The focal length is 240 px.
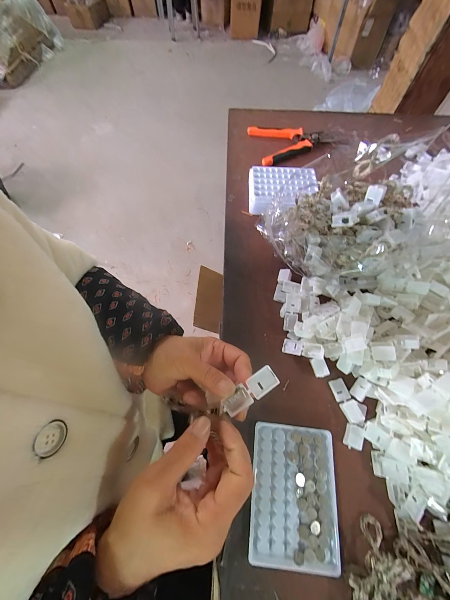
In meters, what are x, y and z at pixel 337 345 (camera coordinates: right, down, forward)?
(0.154, 0.061, 0.319)

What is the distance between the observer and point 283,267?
392 millimetres

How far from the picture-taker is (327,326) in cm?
32.3

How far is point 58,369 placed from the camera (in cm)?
19.0

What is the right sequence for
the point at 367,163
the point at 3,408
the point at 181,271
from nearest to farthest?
the point at 3,408 < the point at 367,163 < the point at 181,271

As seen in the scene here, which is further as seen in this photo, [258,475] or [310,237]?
[310,237]

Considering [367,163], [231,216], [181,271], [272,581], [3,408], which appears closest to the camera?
[3,408]

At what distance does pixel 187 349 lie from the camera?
9.59 inches

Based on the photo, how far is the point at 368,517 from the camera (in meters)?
0.257

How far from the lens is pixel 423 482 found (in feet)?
0.821

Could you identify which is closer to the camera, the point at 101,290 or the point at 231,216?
the point at 101,290

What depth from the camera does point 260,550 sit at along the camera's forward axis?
242 millimetres

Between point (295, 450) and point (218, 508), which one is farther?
point (295, 450)

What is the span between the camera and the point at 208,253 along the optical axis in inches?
52.49

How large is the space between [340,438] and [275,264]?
264 millimetres

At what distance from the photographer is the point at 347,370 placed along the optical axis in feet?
1.020

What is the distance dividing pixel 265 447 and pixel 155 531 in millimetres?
164

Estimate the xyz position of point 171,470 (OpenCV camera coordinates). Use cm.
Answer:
(-4.0, 12.6, 17.3)

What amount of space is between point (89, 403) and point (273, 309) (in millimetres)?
269

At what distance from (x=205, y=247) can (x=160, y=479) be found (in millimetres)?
1288

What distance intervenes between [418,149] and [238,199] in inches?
17.71

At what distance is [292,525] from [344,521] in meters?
0.059

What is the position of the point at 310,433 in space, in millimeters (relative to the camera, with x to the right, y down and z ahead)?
(108, 166, 291)
